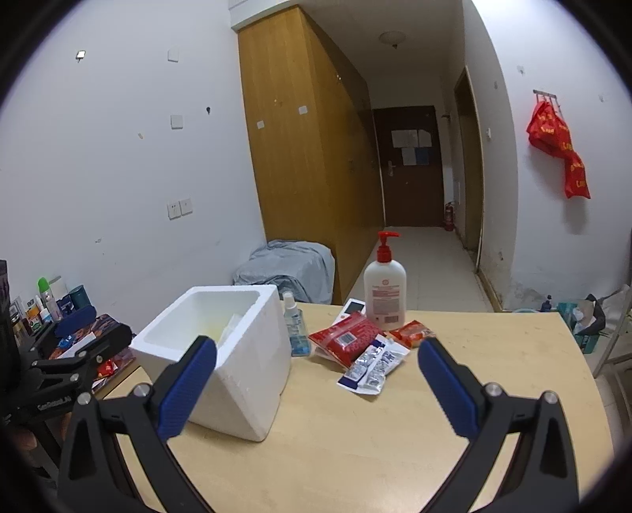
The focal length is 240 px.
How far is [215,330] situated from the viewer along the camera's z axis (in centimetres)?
39.9

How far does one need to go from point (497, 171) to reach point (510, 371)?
1.716 metres

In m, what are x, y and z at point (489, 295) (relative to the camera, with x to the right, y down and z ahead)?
(1.444, 0.226, 1.648)

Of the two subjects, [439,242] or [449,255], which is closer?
[449,255]

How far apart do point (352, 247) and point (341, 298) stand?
0.519 metres

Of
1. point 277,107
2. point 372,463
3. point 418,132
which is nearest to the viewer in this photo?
point 372,463

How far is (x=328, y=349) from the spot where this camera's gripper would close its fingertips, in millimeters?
282

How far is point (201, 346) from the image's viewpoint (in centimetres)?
9.5

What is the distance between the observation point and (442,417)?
0.259 m

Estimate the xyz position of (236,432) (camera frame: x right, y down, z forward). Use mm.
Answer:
(-113, 229, 267)

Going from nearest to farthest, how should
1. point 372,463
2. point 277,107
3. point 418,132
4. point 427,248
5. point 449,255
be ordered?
point 372,463
point 277,107
point 449,255
point 427,248
point 418,132

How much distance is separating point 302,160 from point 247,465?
5.589ft

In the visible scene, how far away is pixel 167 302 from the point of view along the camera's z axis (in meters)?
1.133

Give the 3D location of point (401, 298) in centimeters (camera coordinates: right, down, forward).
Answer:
(16.1, 5.8, 43.6)

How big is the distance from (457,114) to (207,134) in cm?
274.3

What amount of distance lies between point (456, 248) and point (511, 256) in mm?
1651

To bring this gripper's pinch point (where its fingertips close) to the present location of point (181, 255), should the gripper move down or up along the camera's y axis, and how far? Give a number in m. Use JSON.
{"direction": "up", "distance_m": 0.108}

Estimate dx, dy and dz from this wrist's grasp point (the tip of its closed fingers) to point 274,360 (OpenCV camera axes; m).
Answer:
(-0.064, 0.098, 0.204)

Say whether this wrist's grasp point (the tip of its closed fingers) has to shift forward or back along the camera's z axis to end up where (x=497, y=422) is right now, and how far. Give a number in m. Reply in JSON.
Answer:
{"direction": "back", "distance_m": 0.082}

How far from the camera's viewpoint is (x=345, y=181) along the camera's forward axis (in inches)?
78.72

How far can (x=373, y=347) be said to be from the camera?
0.400 m

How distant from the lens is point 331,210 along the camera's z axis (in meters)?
1.699

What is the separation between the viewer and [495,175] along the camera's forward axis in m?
1.378

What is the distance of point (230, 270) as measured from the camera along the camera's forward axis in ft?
5.247

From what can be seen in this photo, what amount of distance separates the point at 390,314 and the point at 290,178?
148.4 cm

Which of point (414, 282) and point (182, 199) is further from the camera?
point (414, 282)

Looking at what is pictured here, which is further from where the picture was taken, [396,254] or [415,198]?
[415,198]
